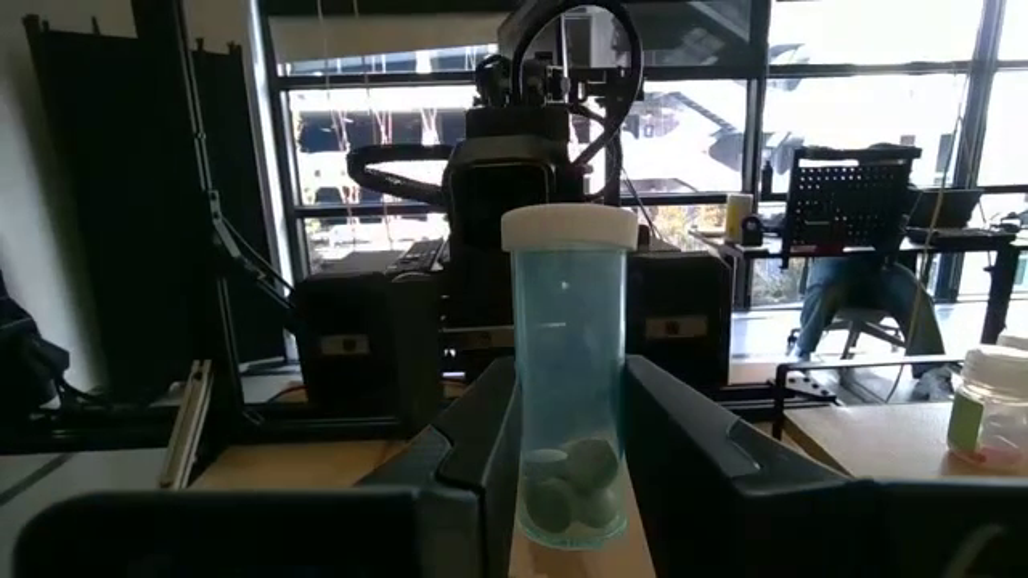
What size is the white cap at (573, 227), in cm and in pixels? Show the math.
Actual span ~ 2.5 cm
Opposite edges: (501, 227), (636, 227)
Span in the image = 636 - 501 = 135 px
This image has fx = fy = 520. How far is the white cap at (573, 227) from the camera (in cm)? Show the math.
Distance = focal length * actual span / span in the image = 520 * 2.5 / 135 = 9.6 cm
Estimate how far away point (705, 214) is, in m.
3.534
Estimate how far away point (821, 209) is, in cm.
230.7
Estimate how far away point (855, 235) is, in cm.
232.6
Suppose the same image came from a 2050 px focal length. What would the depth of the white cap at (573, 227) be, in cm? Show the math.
Distance = focal length * actual span / span in the image = 2050 * 2.5 / 135 = 38.0 cm
